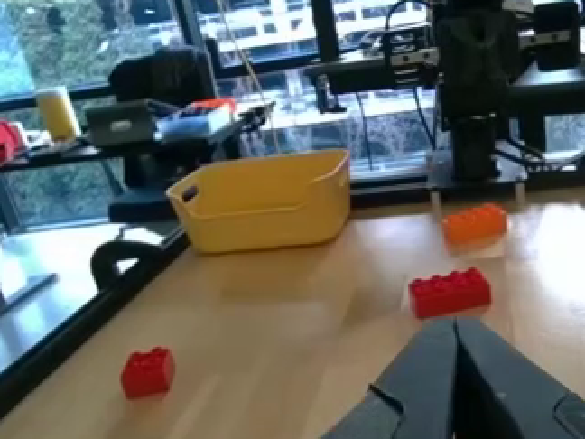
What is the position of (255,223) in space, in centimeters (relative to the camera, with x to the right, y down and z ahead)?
(-3.9, 0.5, 68.4)

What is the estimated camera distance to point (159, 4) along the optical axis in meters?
3.55

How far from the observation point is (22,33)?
3798 millimetres

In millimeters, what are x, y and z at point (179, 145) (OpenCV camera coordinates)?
(-401, -270, 2268)

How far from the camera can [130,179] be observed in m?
3.01

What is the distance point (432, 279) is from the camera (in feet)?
1.63

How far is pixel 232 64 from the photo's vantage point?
138.95 inches

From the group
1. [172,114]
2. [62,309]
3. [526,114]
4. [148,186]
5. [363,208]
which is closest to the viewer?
[363,208]

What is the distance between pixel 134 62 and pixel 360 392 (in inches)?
108.60

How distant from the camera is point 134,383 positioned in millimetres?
463

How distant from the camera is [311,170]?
0.77 metres

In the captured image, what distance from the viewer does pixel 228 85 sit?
3573 mm

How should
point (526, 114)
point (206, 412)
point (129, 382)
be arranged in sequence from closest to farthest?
point (206, 412) < point (129, 382) < point (526, 114)

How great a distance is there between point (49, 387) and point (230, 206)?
1.160ft

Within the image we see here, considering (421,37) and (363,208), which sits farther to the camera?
(363,208)

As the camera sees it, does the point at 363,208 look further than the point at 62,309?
No

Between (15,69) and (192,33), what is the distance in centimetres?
113.4

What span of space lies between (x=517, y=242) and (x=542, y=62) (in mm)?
183

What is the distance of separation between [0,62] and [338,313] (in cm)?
392.0

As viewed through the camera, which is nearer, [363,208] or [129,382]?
[129,382]

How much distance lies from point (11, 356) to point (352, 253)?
2.58 meters

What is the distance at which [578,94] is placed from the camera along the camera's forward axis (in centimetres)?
101.7

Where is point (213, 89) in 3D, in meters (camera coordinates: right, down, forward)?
(-0.377, -0.649, 3.075)
